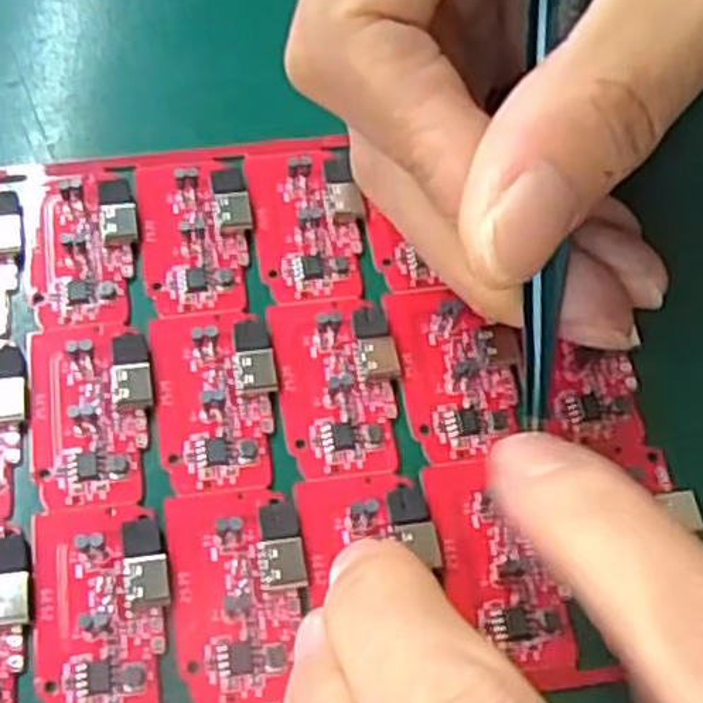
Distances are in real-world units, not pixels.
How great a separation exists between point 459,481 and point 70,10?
138mm

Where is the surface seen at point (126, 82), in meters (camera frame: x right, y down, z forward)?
(-0.049, -0.058, 0.202)

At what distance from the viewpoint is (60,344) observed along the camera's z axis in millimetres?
168

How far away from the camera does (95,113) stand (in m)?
0.20

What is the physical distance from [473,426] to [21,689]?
88 mm

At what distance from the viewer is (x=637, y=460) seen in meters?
0.17

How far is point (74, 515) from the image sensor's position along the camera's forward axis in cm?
15.2

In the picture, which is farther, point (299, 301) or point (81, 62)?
point (81, 62)

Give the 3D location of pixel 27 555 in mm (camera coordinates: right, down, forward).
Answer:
(-53, 33, 146)

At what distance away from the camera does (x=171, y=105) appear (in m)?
0.20

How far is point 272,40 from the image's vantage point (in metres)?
0.21

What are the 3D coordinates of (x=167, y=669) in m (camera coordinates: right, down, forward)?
(-0.029, 0.050, 0.142)

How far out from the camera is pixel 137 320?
0.17m

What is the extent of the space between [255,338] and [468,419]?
1.62 inches

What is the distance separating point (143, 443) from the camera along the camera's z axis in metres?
0.16

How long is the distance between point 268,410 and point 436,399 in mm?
31

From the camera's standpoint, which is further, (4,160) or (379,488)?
(4,160)

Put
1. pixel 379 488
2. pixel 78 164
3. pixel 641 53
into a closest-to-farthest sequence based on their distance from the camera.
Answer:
1. pixel 641 53
2. pixel 379 488
3. pixel 78 164

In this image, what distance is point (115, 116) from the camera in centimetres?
19.8

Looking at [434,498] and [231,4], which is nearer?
[434,498]

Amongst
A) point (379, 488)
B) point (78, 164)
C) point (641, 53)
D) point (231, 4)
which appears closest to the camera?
point (641, 53)

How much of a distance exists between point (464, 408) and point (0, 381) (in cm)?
8.3

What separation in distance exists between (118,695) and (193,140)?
0.11 metres
